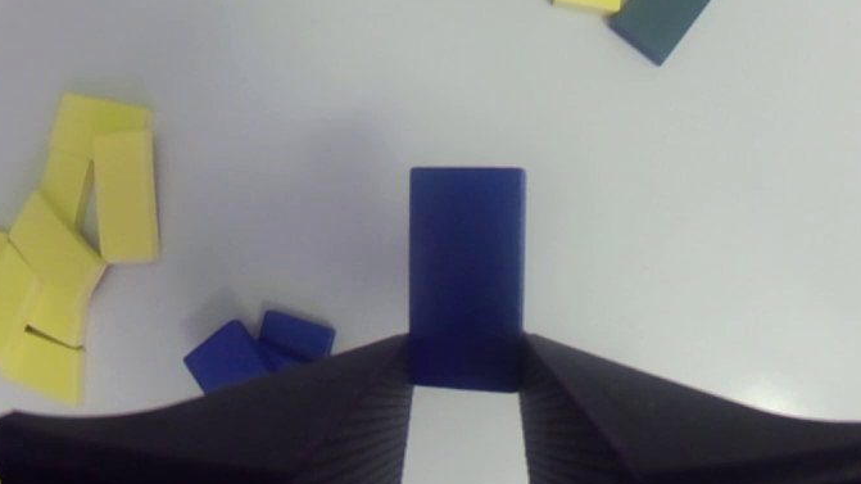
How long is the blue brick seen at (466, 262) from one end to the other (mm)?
47 millimetres
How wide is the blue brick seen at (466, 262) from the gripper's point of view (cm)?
2.4 centimetres
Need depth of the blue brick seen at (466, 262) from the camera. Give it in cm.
12.2 centimetres
